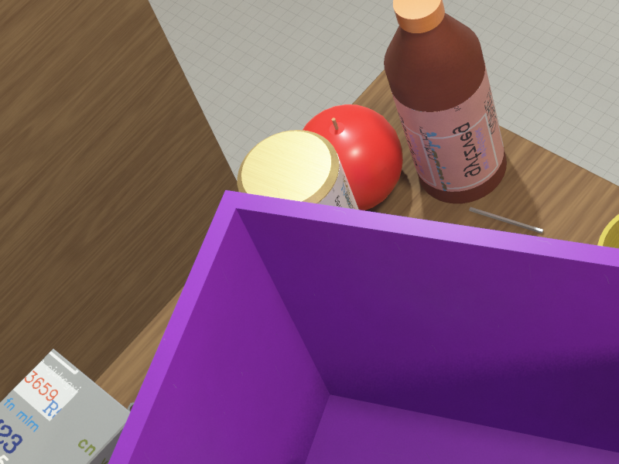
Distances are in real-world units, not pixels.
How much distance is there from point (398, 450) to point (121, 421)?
24.0 cm

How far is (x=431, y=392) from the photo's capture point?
0.895m

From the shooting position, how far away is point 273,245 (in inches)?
31.45

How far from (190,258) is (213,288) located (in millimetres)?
842

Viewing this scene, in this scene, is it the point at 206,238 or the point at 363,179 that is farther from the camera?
the point at 363,179

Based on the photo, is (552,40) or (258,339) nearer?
(258,339)

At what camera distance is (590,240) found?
0.970 metres

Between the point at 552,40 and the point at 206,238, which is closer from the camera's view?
the point at 206,238

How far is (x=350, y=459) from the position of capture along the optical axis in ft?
3.020

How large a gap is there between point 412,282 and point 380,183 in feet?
0.702

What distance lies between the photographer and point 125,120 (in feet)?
4.660

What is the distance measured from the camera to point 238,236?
2.575ft

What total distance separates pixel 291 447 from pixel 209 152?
2.246ft

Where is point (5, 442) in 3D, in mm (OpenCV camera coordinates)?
(-155, 107, 743)

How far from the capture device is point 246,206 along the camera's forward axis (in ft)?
2.543

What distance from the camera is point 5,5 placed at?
4.064 ft

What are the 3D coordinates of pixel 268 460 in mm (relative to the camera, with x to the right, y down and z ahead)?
(-25, 136, 869)
